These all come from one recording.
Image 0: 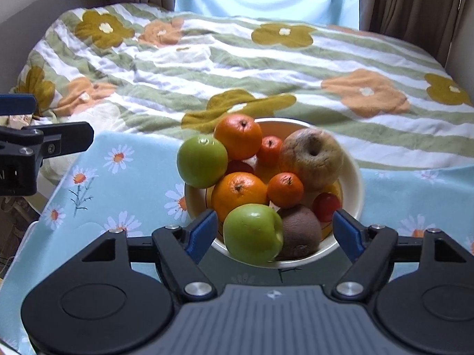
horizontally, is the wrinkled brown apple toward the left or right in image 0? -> right
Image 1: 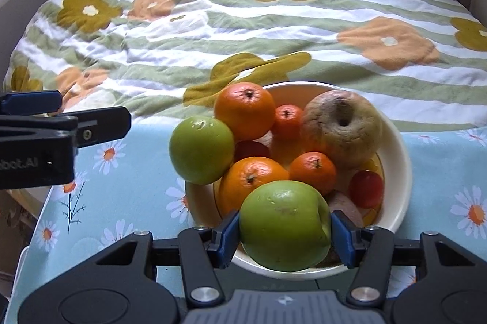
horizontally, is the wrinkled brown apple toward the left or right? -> right
